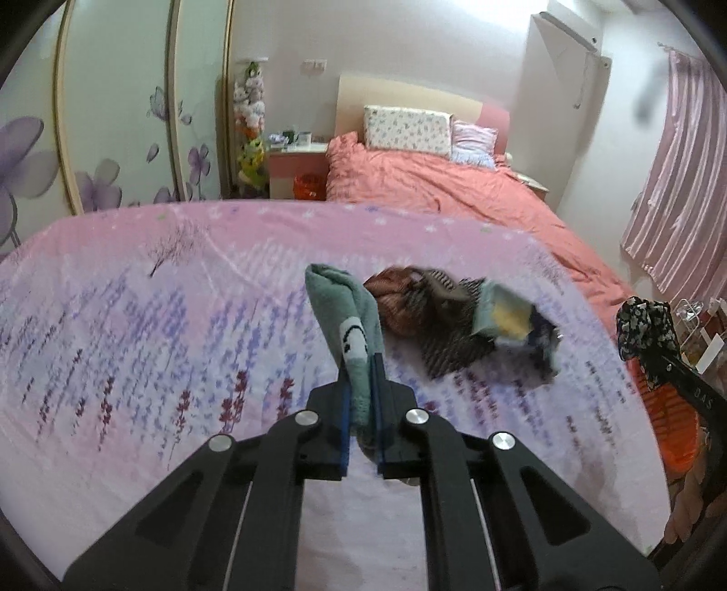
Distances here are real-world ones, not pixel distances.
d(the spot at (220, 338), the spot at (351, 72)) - 216.4 cm
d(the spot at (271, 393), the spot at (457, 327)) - 16.6 cm
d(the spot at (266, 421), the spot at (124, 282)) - 26.5 cm
